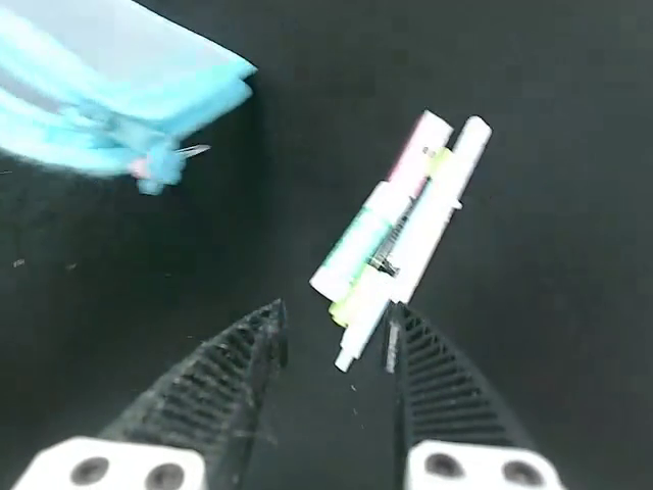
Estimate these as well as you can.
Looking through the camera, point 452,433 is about 8 centimeters away.
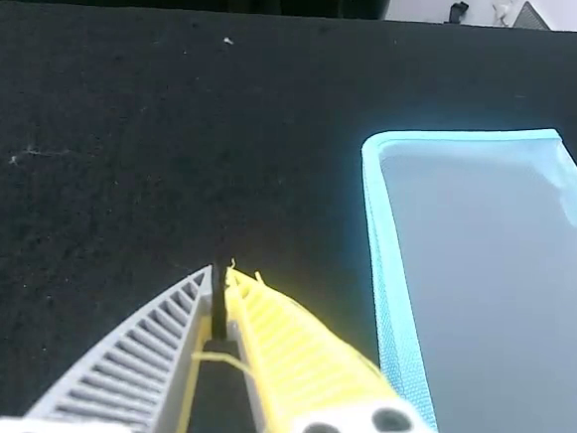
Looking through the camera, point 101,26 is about 40 centimeters away.
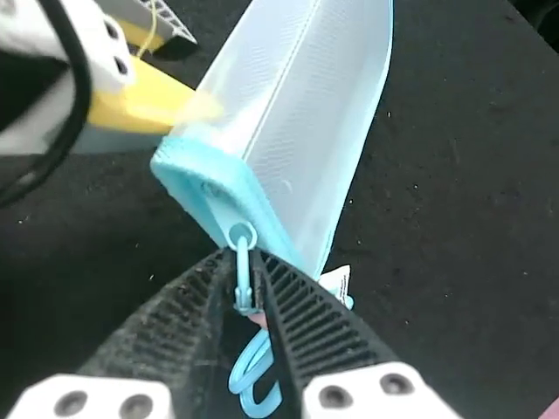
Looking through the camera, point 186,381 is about 8 centimeters away.
